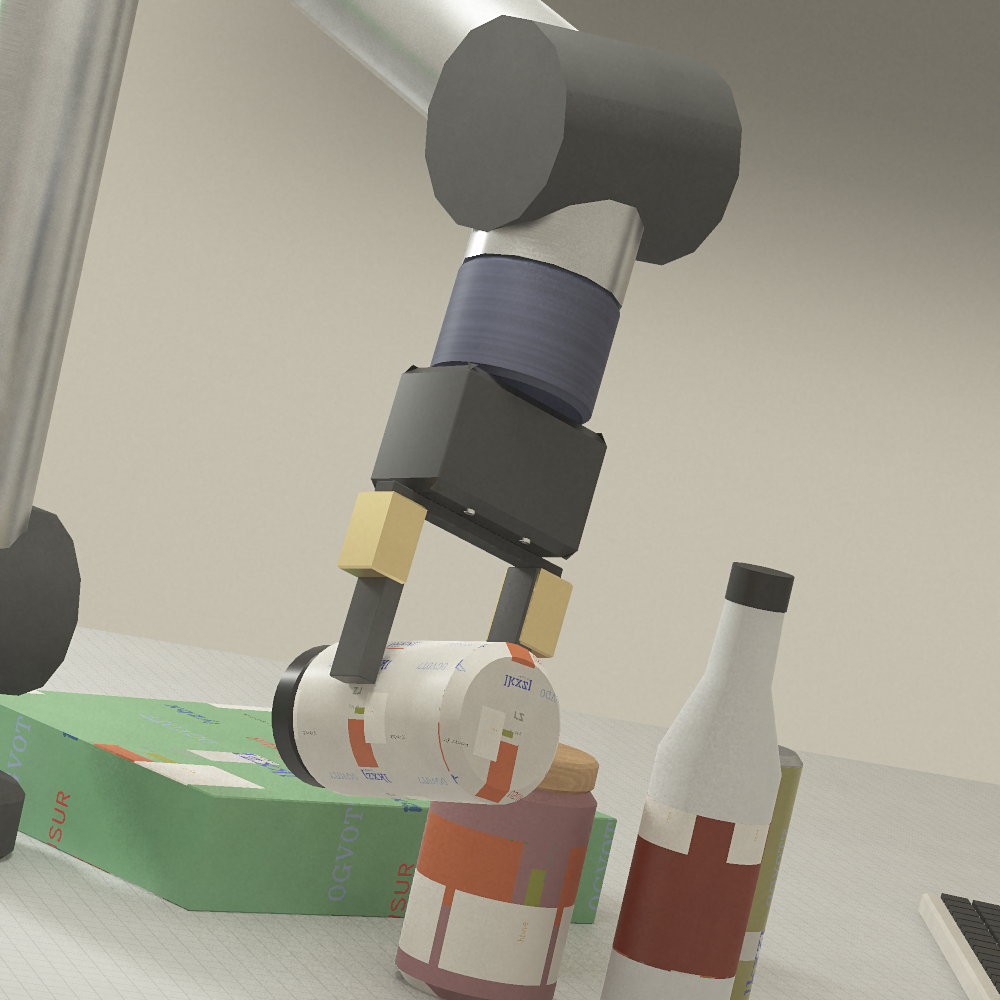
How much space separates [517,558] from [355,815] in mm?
340

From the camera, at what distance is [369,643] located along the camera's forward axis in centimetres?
181.6

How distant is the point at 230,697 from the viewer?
2806mm

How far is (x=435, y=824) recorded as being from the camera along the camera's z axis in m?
2.06

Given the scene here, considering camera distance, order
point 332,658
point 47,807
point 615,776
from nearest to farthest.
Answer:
point 332,658 < point 47,807 < point 615,776

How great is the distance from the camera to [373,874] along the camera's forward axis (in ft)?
7.21

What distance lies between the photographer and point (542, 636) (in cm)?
188.0

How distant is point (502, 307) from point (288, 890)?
42.5 cm

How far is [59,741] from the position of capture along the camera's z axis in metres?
2.21

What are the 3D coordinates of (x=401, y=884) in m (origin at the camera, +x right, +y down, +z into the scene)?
(-0.050, 0.196, 2.213)

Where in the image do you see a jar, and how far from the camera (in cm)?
(499, 889), 203.8 cm

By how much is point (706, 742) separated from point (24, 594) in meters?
0.35

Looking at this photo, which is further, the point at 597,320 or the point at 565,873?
the point at 565,873

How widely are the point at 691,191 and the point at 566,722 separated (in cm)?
116.4

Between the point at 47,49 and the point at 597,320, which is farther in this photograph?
the point at 47,49

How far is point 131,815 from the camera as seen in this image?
2.16 metres

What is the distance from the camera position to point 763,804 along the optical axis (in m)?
2.03

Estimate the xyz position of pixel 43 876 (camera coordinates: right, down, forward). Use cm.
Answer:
(-22.4, 18.5, 212.6)
